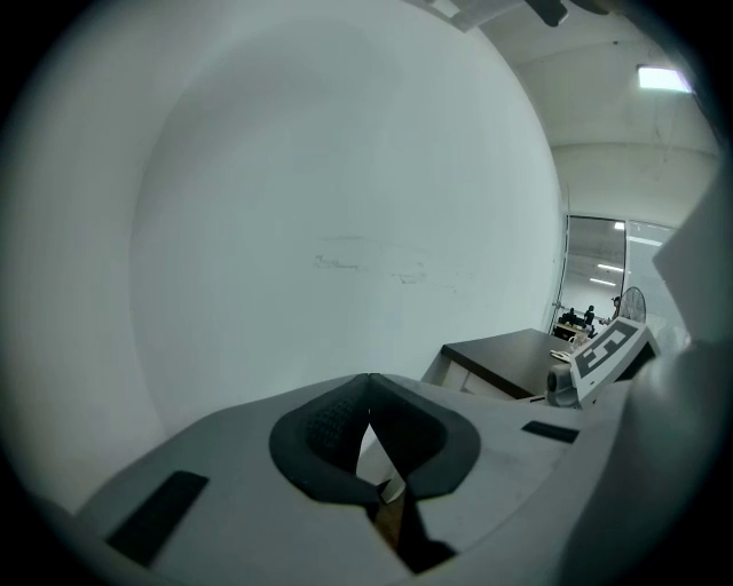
farther object (the surface at x=475, y=266 | the surface at x=212, y=339): The surface at x=475, y=266
measured depth of the surface at x=368, y=203: 23.7 cm
sensor-to-surface at x=422, y=327 distance: 35.4 cm
farther from viewpoint the surface at x=318, y=197 vs the surface at x=399, y=242: The surface at x=399, y=242
camera-to-surface at x=387, y=271 distance: 28.1 cm
